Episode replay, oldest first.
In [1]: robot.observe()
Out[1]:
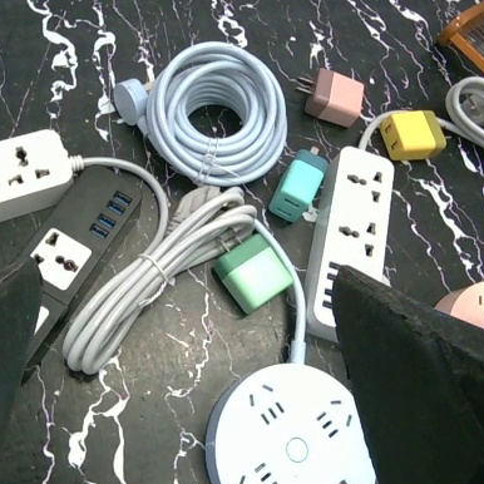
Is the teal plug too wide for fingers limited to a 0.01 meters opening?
yes
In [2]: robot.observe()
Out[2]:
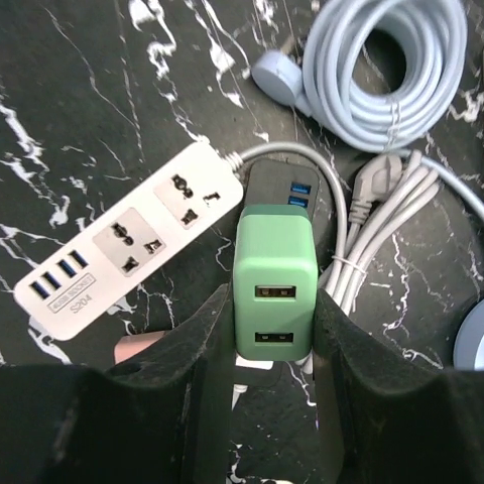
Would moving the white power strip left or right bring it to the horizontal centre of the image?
right
